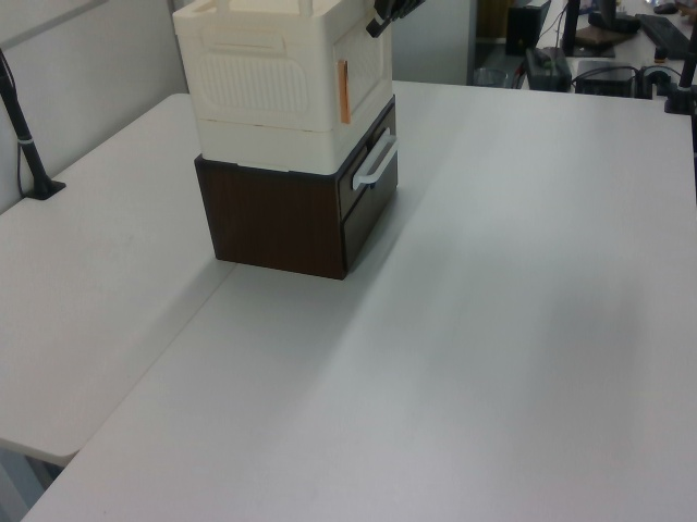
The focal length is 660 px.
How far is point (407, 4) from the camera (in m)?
1.053
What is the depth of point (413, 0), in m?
1.047
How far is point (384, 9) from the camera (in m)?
1.023
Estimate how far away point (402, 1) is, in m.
1.032
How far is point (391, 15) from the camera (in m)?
1.055
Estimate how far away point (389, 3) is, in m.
1.009
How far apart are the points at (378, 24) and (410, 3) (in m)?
0.059
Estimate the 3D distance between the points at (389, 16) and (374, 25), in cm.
3.2
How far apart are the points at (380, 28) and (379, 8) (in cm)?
4.2
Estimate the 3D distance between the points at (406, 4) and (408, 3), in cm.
0.4
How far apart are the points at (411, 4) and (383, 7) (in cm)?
5.8
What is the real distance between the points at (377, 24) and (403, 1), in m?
0.060
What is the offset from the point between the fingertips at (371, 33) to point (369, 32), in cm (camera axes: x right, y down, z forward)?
-0.4, 0.0, -0.6
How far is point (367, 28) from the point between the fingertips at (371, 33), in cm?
1.1
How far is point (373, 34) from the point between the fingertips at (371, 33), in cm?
1.3
